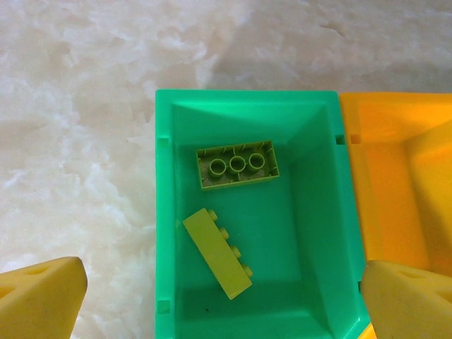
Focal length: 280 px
Q: If the photo were rotated 180 degrees, which side would the orange container located at (399, 132) end up on, right or left?
A: left
Q: Looking at this photo's reflection in a mirror, which side of the picture is the orange container located at (399, 132) on, left or right?
A: left
